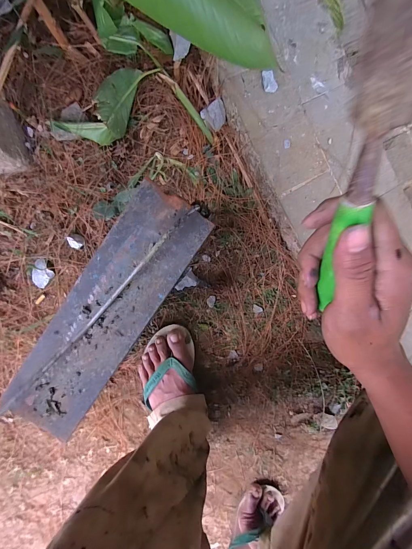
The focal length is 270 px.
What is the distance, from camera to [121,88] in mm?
434

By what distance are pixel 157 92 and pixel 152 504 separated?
598 mm

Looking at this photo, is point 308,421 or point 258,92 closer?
point 258,92

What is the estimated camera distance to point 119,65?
457mm

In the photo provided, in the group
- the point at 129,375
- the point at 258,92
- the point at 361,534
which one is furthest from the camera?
the point at 129,375

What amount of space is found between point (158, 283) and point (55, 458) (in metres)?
0.503

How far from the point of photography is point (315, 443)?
0.584 m

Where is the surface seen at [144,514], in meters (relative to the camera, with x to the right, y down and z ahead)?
(-0.063, 0.245, 0.270)

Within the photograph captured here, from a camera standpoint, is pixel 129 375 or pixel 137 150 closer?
pixel 137 150

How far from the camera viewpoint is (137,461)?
0.327 metres

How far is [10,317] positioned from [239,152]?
0.532 metres

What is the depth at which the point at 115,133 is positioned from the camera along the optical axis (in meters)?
0.454

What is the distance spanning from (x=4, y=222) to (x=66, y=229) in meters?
0.106

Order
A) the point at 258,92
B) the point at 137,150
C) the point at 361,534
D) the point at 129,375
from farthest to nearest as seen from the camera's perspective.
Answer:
the point at 129,375, the point at 137,150, the point at 258,92, the point at 361,534

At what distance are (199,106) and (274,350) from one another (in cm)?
49.1

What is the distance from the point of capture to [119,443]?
557mm

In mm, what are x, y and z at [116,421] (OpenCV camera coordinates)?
(-184, 303, 548)

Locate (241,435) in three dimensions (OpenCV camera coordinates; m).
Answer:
(0.076, 0.348, 0.574)

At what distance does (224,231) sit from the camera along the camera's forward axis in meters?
0.510

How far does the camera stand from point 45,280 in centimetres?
50.4

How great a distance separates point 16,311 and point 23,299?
0.027 metres

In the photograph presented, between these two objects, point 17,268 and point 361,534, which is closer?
point 361,534

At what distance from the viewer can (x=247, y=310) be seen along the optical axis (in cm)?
54.1
